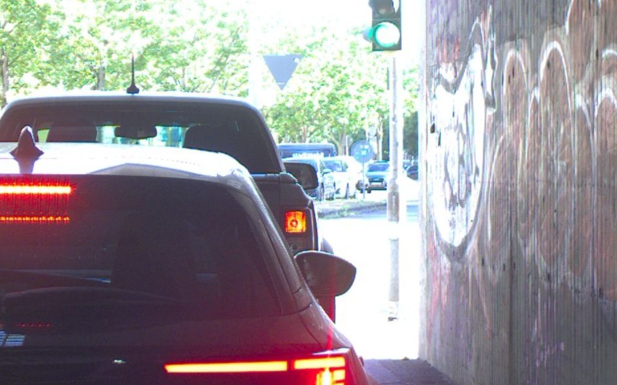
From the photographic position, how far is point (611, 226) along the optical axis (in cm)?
979

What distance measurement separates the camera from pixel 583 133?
1035cm

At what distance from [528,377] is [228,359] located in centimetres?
711

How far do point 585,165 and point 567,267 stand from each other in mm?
694

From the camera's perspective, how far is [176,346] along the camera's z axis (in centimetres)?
504

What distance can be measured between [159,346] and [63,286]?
0.27 metres

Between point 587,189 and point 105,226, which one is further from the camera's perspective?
point 587,189

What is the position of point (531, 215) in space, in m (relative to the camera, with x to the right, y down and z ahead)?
(1.15, 0.12, 11.86)

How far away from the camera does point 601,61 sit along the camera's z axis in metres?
9.96

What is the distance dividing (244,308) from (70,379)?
0.47m

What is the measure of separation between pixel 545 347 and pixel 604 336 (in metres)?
1.56

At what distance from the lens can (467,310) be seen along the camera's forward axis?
1440 cm

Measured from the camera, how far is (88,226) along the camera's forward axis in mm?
5366

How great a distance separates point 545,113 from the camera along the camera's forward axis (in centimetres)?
1150

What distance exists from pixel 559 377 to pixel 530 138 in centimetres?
138

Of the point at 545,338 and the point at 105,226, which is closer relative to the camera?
the point at 105,226

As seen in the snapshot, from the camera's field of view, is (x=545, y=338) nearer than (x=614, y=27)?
No

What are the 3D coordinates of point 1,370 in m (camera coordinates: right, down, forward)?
(-0.67, 0.39, 4.98)

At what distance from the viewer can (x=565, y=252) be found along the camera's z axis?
11.0 metres

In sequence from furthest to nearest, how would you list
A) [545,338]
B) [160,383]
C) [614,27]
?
[545,338] > [614,27] > [160,383]

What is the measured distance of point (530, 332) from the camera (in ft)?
39.3

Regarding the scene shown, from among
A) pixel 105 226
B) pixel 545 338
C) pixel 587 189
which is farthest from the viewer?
pixel 545 338

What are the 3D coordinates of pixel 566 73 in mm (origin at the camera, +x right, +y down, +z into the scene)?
(1223, -559, 10905)
